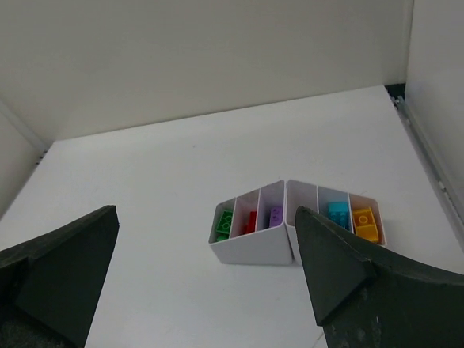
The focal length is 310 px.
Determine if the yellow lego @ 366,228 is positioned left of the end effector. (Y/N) N
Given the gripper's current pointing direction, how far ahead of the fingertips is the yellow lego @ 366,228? around 168 mm
